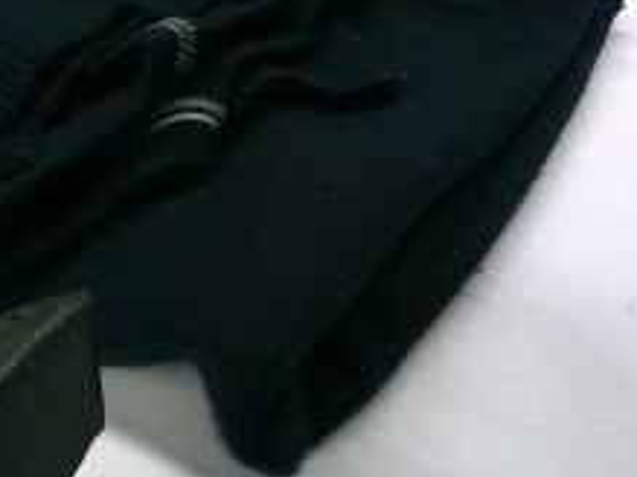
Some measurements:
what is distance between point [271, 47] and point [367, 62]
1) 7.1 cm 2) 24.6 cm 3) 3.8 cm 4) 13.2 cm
3
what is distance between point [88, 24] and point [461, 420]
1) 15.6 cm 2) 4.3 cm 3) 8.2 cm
1
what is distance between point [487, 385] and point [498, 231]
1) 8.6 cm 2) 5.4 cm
2
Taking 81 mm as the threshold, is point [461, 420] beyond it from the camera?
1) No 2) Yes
2
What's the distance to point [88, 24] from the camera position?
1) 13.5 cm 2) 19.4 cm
2
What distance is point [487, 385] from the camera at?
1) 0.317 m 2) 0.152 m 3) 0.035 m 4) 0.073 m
2
